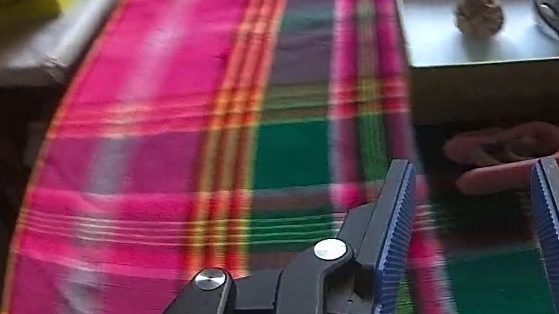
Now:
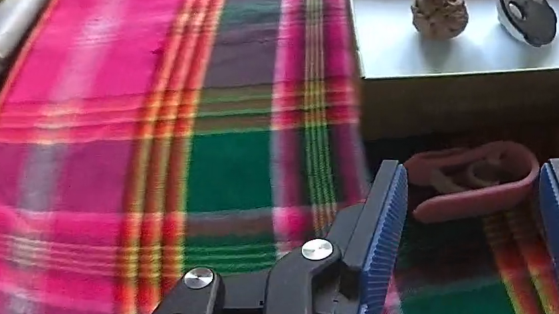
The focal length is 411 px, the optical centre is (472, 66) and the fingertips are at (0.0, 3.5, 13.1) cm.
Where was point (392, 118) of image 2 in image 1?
[439, 105]
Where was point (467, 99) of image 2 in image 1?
[505, 87]
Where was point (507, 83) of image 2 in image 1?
[539, 71]
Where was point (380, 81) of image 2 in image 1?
[423, 69]
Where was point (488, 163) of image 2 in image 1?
[523, 141]
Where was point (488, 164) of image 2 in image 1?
[523, 142]
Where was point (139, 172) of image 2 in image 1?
[207, 158]
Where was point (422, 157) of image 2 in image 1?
[462, 136]
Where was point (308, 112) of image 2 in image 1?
[363, 103]
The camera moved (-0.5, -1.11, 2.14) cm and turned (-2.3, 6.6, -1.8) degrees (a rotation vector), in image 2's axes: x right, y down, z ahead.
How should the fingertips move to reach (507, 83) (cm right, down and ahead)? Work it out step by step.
Same point in image 1: (539, 71)
Lens distortion: small
Without the rotation = (539, 71) rotated by (2.3, -6.6, 1.8) degrees = (491, 56)
Shift in y = 56 - 83 = -27 px
Pixels from centre = 56 - 66 = -10 px
Depth = (focal length × move down - pixels from centre × move ahead) / shift = (411 × (-1.11) - (-10) × 2.14) / (-27) = (-456.21 - (-21.4)) / (-27) = -434.81 / (-27) = 16.1 cm
Right of the camera = (x - centre x) × depth / focal length = (507 - 472) × 16.1 / 411 = 1.4 cm
Down from the camera = (y - centre y) × depth / focal length = (83 - 66) × 16.1 / 411 = 0.7 cm
From the fingertips = (right, down, depth) - fingertips = (1.4, 0.7, 16.1) - (0.0, 3.5, 13.1) = (1.4, -2.8, 3.0) cm
Would closing now pinch that exact spot? no
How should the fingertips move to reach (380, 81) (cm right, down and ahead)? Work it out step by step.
Same point in image 1: (423, 69)
Lens distortion: small
Without the rotation = (423, 69) rotated by (2.3, -6.6, 1.8) degrees = (374, 50)
Shift in y = 50 - 81 = -31 px
Pixels from centre = 50 - 66 = -16 px
Depth = (focal length × move down - pixels from centre × move ahead) / shift = (411 × (-1.11) - (-16) × 2.14) / (-31) = (-456.21 - (-34.24)) / (-31) = -421.97 / (-31) = 13.6 cm
Right of the camera = (x - centre x) × depth / focal length = (380 - 472) × 13.6 / 411 = -3.0 cm
Down from the camera = (y - centre y) × depth / focal length = (81 - 66) × 13.6 / 411 = 0.5 cm
From the fingertips = (right, down, depth) - fingertips = (-3.0, 0.5, 13.6) - (0.0, 3.5, 13.1) = (-3.0, -3.0, 0.5) cm
Would closing now pinch that exact spot? no
